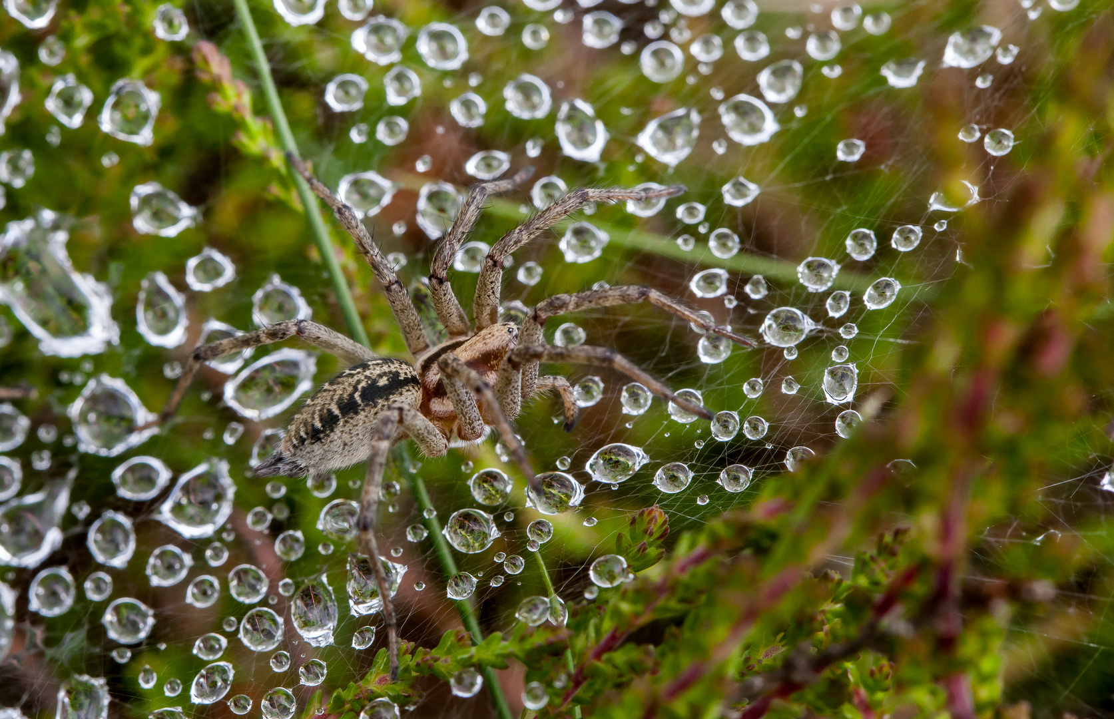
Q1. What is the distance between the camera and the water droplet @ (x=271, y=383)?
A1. 0.034 m.

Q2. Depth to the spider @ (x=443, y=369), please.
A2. 0.029 m.

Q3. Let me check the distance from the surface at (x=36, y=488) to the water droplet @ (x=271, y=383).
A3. 0.011 m.

